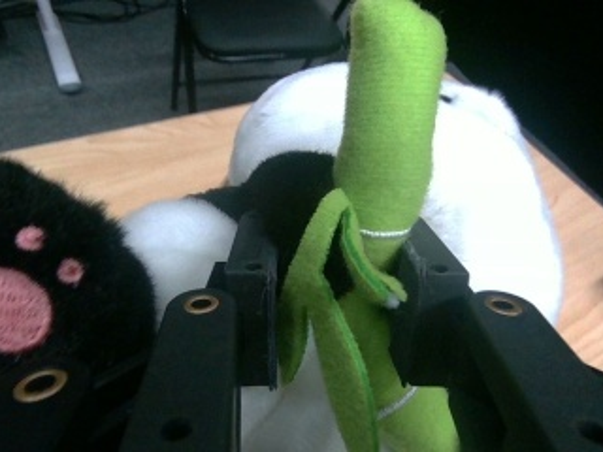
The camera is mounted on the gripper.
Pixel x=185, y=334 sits 6.3 centimetres from the camera.
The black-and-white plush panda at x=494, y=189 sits 10.2 centimetres from the camera.
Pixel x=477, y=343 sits 6.6 centimetres from the camera.
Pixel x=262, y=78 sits 151.8 centimetres from the camera.
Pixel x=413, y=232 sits 9.1 centimetres from the camera.
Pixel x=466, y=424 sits 7.1 centimetres from the camera.
